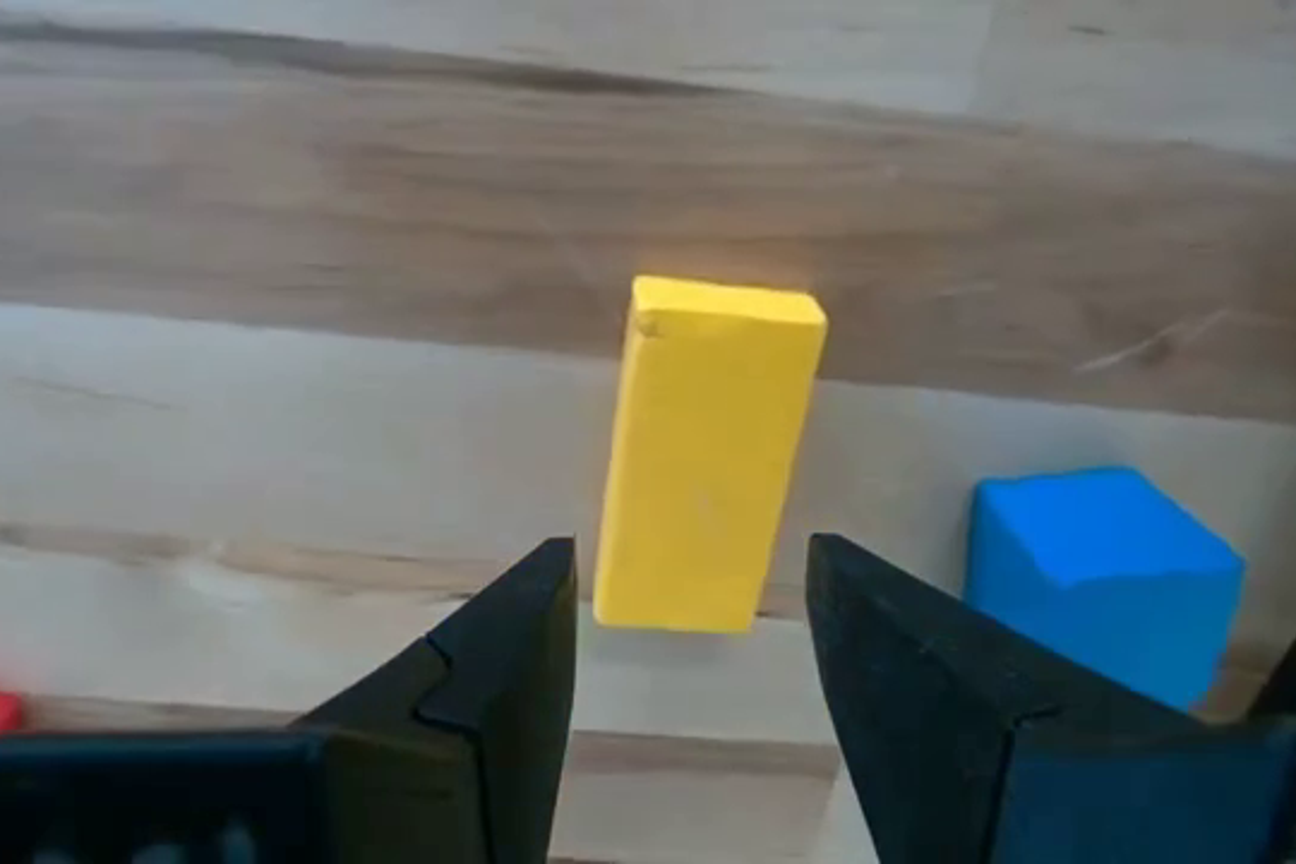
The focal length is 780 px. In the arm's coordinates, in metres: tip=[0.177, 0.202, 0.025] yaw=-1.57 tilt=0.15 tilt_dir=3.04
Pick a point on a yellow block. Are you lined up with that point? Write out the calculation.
Yellow block: pixel (702, 457)
Where the gripper would land: (693, 489)
Gap right in the image ≈ 0.001 m
Gap up in the image ≈ 0.006 m
Image right, in the arm's axes = (cos(yaw), sin(yaw)) = (cos(-1.57), sin(-1.57)) = (0.001, -1.000)
Image up, in the arm's axes = (-sin(yaw), cos(yaw)) = (1.000, 0.001)
Move = gap right · image right + gap up · image up = 0.001 · (0.001, -1.000) + 0.006 · (1.000, 0.001) = (0.006, -0.001) m
Goal = tip + move = (0.177, 0.202) + (0.006, -0.001) = (0.183, 0.201) m
Length of the move = √(0.006² + (-0.001)²) = 0.006 m
Lined up (within 0.02 m)? 0.006 < 0.02, so yes
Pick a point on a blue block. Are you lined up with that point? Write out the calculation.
Blue block: pixel (1105, 577)
Where the gripper would land: (693, 489)
Gap right in the image ≈ 0.063 m
Gap up in the image ≈ -0.008 m
Image right, in the arm's axes = (cos(yaw), sin(yaw)) = (cos(-1.57), sin(-1.57)) = (0.001, -1.000)
Image up, in the arm's axes = (-sin(yaw), cos(yaw)) = (1.000, 0.001)
Move = gap right · image right + gap up · image up = 0.063 · (0.001, -1.000) + (-0.008) · (1.000, 0.001) = (-0.008, -0.063) m
Goal = tip + move = (0.177, 0.202) + (-0.008, -0.063) = (0.169, 0.139) m
Length of the move = √((-0.008)² + (-0.063)²) = 0.064 m
Lined up (within 0.02 m)? 0.064 ≥ 0.02, so no
